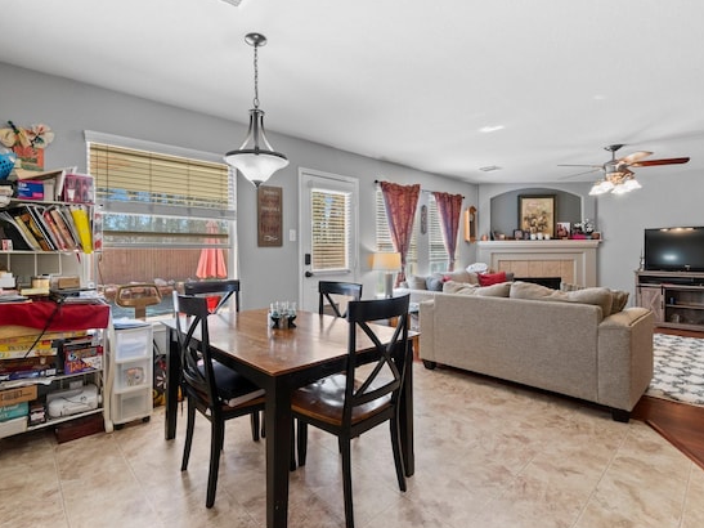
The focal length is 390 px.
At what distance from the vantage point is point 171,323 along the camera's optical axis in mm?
2426

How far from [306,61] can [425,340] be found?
2.73m

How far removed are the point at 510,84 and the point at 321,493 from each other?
10.3ft

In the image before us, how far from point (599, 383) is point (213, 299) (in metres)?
3.24

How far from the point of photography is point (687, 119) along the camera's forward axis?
384cm

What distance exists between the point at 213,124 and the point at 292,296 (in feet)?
6.40

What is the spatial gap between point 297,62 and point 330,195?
224 centimetres

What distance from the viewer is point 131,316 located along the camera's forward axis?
3263 mm

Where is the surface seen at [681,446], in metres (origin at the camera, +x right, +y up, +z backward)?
(2.02, -1.12, -2.46)

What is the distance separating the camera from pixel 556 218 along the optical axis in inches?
292

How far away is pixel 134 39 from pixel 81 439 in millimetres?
2559

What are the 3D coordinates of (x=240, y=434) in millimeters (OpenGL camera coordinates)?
(-758, -1149, -2608)

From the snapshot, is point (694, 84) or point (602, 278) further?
point (602, 278)

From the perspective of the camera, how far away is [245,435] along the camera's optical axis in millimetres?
2589

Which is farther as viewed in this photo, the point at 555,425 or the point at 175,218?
the point at 175,218

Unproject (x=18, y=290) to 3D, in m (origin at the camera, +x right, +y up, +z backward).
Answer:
(-2.02, -0.16, -2.29)

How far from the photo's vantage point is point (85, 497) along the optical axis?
1.92m

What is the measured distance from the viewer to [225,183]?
3758 mm

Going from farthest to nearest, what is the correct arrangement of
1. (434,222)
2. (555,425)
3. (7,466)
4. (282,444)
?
(434,222) > (555,425) > (7,466) > (282,444)

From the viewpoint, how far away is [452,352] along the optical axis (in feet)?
12.3

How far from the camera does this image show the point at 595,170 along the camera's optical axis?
583 centimetres

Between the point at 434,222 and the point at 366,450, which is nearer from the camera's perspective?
the point at 366,450

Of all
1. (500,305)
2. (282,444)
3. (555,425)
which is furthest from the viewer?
(500,305)
